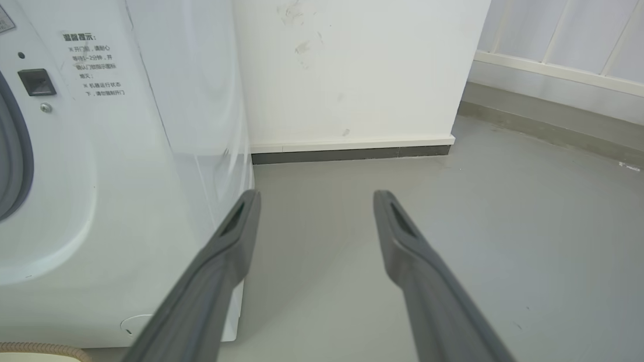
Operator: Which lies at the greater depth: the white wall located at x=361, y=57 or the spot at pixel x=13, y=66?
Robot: white wall located at x=361, y=57
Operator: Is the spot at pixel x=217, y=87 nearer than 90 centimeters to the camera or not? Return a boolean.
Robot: true
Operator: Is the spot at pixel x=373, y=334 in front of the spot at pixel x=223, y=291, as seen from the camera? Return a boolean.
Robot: false
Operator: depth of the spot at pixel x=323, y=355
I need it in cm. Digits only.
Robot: 50.9
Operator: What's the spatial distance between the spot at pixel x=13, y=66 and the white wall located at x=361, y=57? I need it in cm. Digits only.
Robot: 73.6
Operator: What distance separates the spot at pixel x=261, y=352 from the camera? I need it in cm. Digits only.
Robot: 50.9
